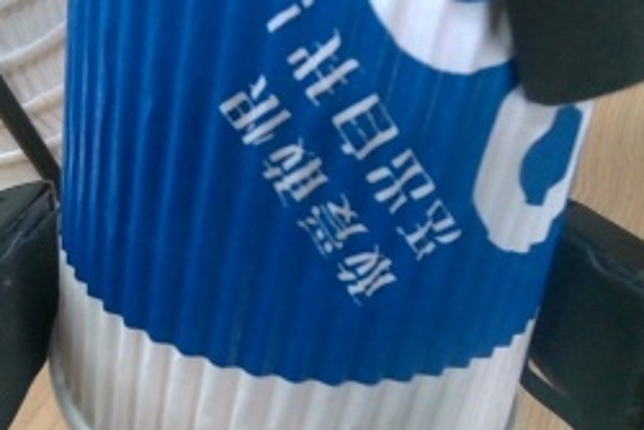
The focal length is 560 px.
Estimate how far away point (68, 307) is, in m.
0.08
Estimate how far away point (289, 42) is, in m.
0.05
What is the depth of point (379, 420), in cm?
6.4
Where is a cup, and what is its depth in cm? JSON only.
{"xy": [318, 178], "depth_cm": 5.6}
